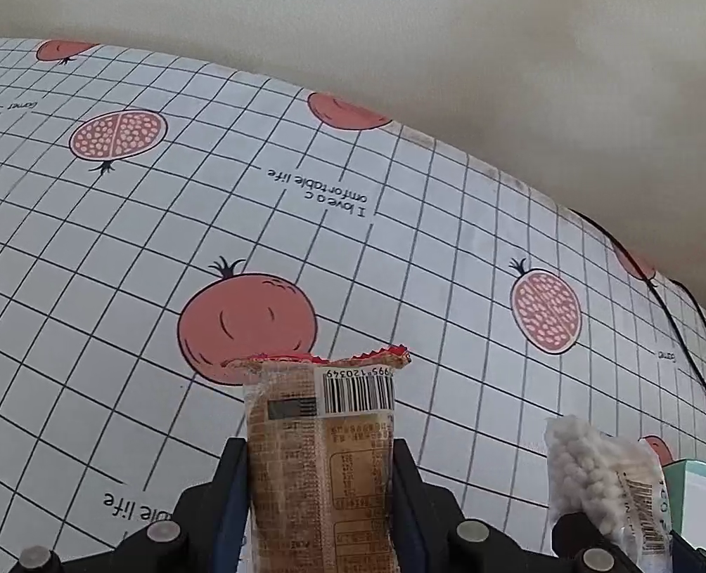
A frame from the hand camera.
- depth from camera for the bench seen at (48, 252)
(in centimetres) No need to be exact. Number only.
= 20
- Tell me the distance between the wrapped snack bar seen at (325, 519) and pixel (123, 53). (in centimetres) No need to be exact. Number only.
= 41
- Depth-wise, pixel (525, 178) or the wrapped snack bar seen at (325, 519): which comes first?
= wrapped snack bar seen at (325, 519)
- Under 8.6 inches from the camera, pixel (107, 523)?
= yes
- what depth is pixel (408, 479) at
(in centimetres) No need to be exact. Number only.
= 10
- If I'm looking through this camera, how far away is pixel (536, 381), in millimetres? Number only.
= 247
